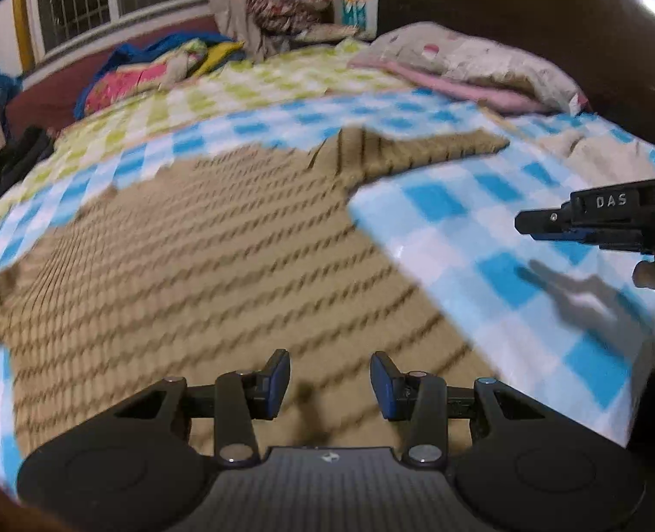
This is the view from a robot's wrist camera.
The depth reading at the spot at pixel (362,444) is 6.1 inches.
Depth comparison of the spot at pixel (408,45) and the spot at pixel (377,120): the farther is the spot at pixel (408,45).
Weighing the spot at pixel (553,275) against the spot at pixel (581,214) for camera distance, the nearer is the spot at pixel (581,214).
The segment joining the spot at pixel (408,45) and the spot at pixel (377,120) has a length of 18.7 inches.
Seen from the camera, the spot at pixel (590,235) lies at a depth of 5.3 inches.
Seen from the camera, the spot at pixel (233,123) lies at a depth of 21.6 inches.
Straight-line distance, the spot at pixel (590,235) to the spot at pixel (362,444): 6.8 inches.
